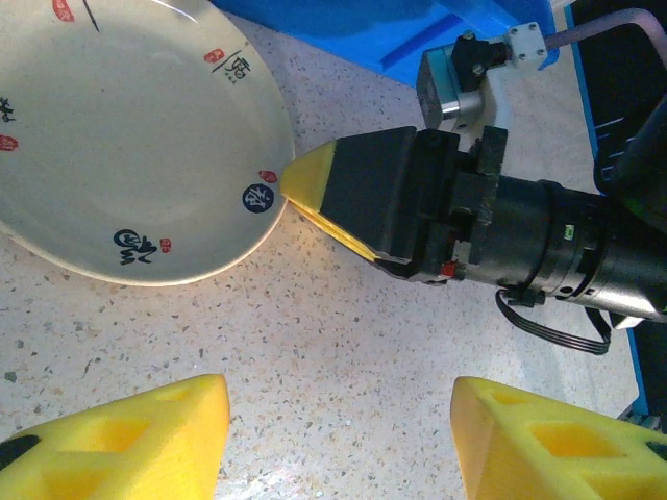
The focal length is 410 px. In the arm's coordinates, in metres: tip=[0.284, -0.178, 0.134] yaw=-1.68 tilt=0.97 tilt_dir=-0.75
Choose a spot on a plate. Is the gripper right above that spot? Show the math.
Plate: pixel (126, 157)
Spot straight below the gripper: (162, 373)
Gap right in the picture ≈ -0.028 m
Gap up in the picture ≈ 0.097 m
Picture right, in the arm's axes = (cos(yaw), sin(yaw)) = (cos(-1.68), sin(-1.68)) = (-0.109, -0.994)
Picture up, in the arm's axes = (-sin(yaw), cos(yaw)) = (0.994, -0.109)
Move = gap right × picture right + gap up × picture up = -0.028 × (-0.109, -0.994) + 0.097 × (0.994, -0.109) = (0.099, 0.017) m
Goal = tip + move = (0.284, -0.178) + (0.099, 0.017) = (0.383, -0.161) m
Distance to move = √(0.099² + 0.017²) = 0.100 m
Lined up (within 0.02 m)? 0.100 ≥ 0.02, so no
